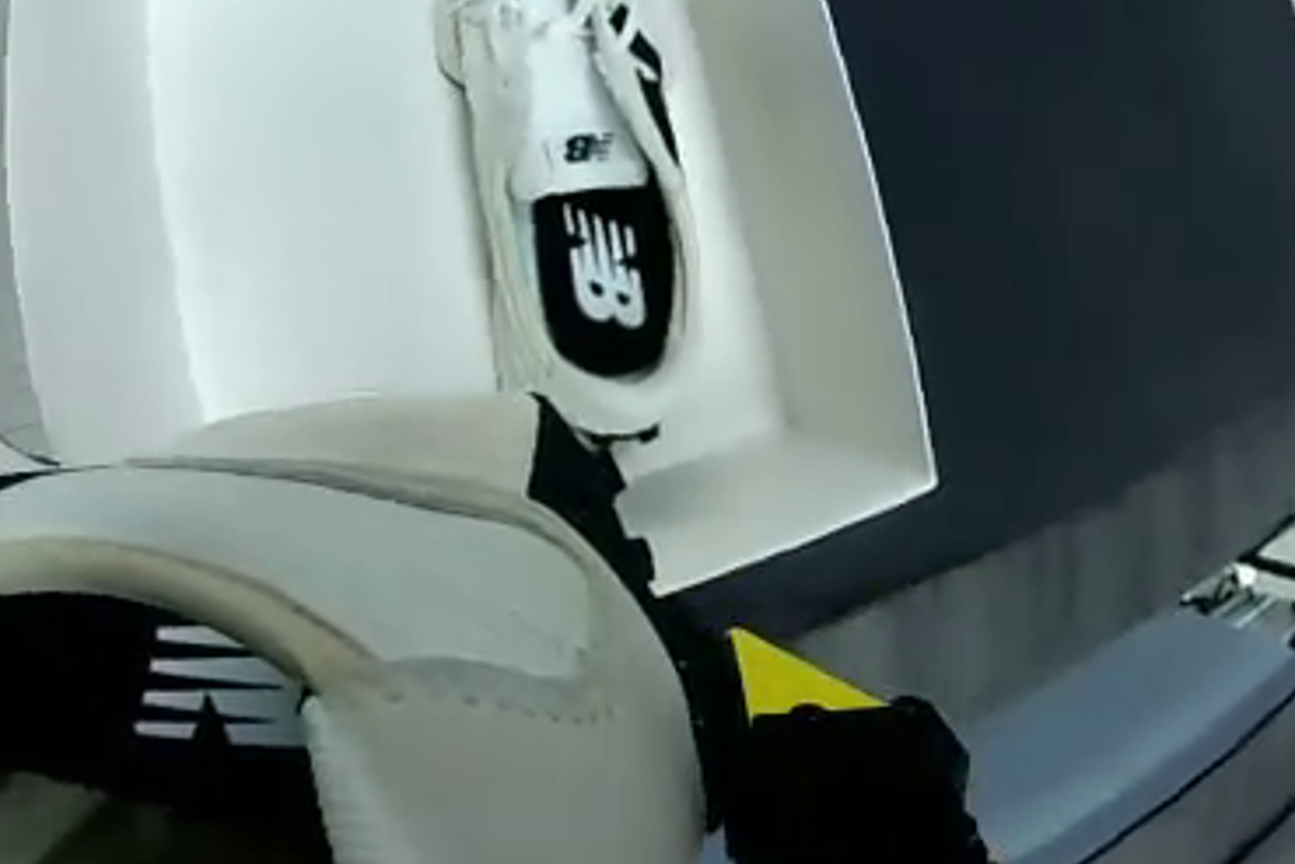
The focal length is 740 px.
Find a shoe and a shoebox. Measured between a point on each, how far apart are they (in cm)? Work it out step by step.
Shoe: at (547, 54), depth: about 27.7 cm
Shoebox: at (243, 215), depth: about 32.5 cm
Difference across the image: about 17.4 cm
Depth difference = 32.5 - 27.7 = 4.8 cm
Straight-line distance = sqrt(difference across the image^2 + depth difference^2) = sqrt(17.4^2 + 4.8^2) = 18.0 cm
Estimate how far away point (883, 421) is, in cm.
28.0
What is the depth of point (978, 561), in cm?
42.4
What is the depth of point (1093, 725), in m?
0.631
